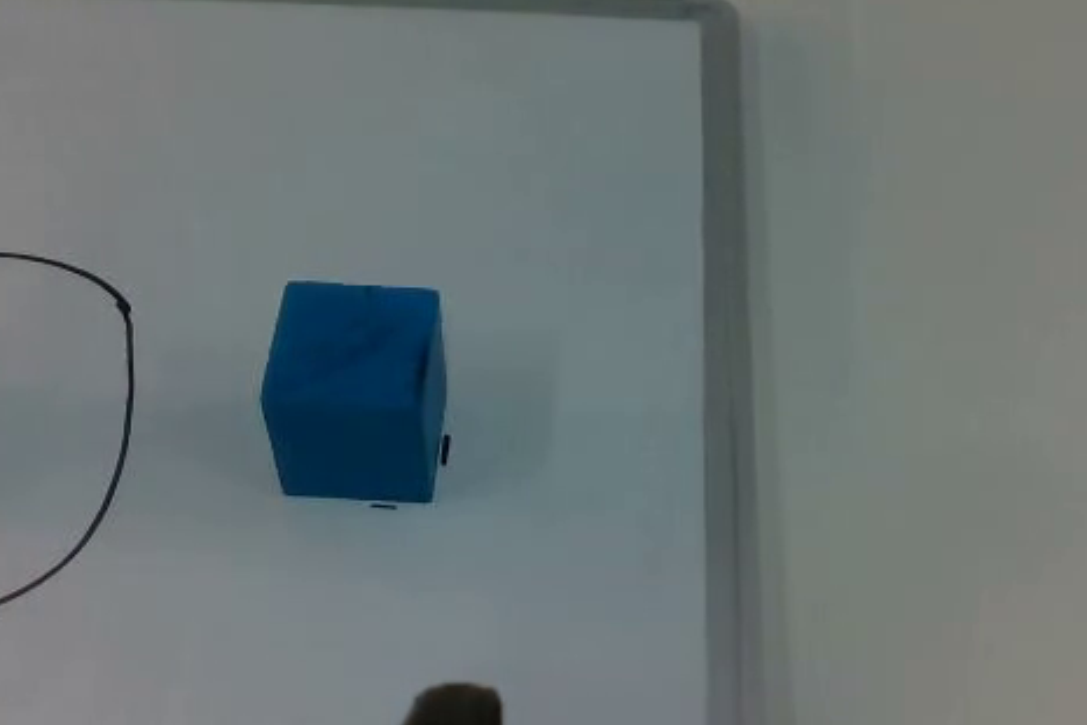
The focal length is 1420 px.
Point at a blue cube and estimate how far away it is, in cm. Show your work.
Location: (361, 391)
Opposite edges: (355, 286), (355, 499)
Size in the image = 499 - 286 = 213 px
Real size ~ 6.8 cm
Distance = focal length * real size / size in the image = 1420 * 6.8 / 213 = 45.3 cm
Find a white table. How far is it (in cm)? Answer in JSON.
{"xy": [1036, 387], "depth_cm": 50.0}
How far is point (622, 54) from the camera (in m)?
0.616
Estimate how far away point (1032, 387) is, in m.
0.499
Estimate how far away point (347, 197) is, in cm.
55.6
